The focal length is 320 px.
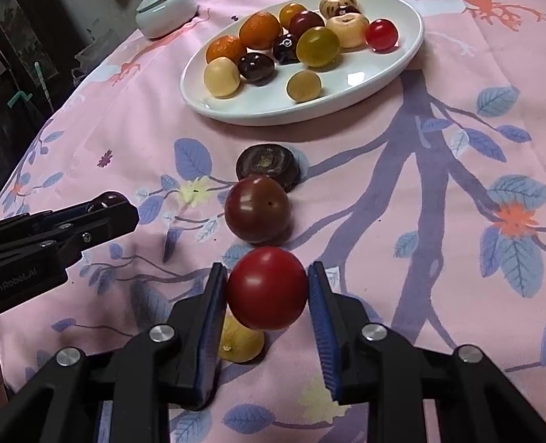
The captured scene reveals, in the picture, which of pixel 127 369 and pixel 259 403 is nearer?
pixel 127 369

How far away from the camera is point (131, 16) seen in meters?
1.244

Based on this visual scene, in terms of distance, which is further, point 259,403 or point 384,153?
point 384,153

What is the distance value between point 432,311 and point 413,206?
65mm

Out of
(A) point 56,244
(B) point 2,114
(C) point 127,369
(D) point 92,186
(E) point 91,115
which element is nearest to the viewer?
(C) point 127,369

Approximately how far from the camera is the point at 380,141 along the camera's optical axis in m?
0.216

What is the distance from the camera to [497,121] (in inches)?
7.29

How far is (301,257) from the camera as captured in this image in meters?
0.189

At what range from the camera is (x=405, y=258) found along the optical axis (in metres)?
0.165

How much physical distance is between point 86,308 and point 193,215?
0.388 feet

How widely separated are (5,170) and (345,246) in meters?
2.382

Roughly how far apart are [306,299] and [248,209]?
0.075 meters

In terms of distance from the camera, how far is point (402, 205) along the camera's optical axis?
7.19 inches

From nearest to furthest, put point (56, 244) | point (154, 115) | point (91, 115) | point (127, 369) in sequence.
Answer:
point (127, 369) < point (56, 244) < point (154, 115) < point (91, 115)

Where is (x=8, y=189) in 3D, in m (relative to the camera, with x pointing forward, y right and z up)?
(0.420, -0.459, 0.042)

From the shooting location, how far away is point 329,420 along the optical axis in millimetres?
127

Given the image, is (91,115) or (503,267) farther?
(91,115)

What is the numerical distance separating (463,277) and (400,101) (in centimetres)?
14.8

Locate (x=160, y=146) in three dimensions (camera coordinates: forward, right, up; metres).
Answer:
(0.311, -0.116, 0.076)

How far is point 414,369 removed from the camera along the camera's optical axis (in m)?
0.065

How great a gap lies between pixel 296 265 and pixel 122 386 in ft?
0.256

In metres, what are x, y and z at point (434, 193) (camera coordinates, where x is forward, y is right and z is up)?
(0.177, 0.097, 0.015)

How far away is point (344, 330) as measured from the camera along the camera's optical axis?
0.084 m
